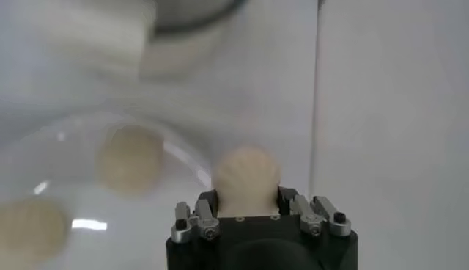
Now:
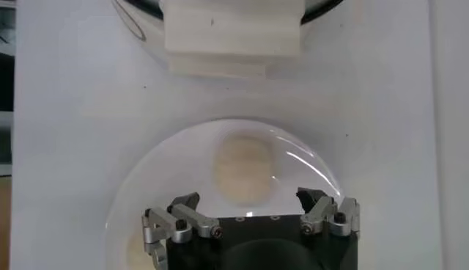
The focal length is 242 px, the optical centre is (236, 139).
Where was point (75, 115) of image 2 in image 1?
out of view
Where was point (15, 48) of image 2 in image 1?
out of view
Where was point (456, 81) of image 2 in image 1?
[344, 78]
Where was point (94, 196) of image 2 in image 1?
out of view
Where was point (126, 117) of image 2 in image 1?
out of view
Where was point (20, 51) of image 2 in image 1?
out of view
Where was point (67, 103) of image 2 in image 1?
out of view
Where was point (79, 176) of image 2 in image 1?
out of view
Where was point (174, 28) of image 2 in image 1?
out of view
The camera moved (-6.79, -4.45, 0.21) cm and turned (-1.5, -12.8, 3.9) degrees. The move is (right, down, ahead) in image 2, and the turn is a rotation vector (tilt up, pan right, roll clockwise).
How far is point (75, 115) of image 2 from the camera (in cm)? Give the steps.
Match in image 1: out of view, so can't triangulate
Depth ≈ 30.7 cm
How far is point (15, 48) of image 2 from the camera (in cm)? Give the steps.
Match in image 1: out of view, so can't triangulate
Depth ≈ 30.2 cm
